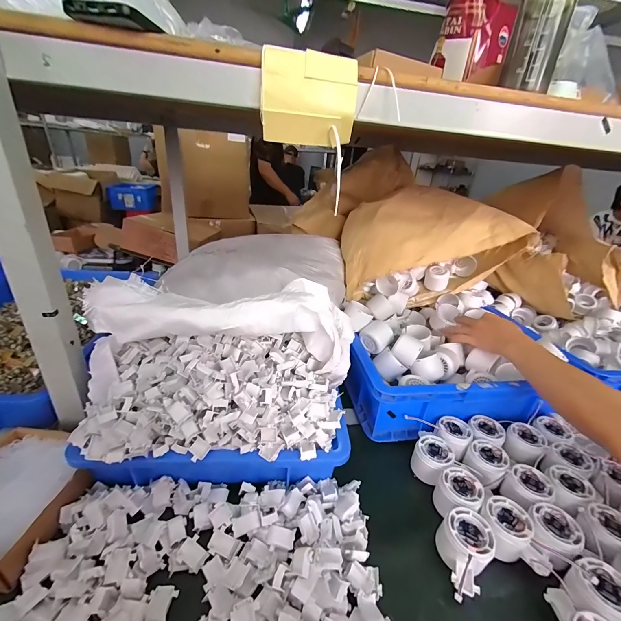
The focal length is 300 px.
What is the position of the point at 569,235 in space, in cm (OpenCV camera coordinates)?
(81.0, -23.4, 95.1)

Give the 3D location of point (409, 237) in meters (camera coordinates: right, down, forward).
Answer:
(0.234, -0.173, 0.724)

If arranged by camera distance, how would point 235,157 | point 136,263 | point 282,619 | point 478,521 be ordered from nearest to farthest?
1. point 282,619
2. point 478,521
3. point 136,263
4. point 235,157

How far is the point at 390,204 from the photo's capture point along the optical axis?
771 mm

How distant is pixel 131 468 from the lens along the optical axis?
385 millimetres

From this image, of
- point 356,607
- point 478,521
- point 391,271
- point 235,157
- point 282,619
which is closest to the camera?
point 282,619

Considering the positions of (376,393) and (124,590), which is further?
(376,393)

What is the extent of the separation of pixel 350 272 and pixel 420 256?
0.540ft

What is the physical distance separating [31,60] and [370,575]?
2.400 ft

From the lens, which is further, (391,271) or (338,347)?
(391,271)

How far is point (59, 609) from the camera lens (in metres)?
0.301

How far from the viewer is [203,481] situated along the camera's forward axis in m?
0.427

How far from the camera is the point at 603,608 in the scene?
316 mm

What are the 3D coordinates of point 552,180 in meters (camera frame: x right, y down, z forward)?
(0.636, -0.341, 0.799)

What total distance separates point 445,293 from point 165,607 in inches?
30.60

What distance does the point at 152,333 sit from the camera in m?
0.423

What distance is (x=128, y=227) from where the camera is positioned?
3.649 ft

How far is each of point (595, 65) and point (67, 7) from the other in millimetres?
1086

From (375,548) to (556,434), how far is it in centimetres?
38.9

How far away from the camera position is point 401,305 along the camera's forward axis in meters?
0.743

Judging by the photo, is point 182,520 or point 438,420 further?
point 438,420

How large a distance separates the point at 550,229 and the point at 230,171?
1.405 m

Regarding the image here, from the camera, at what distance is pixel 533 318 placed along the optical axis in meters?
0.829
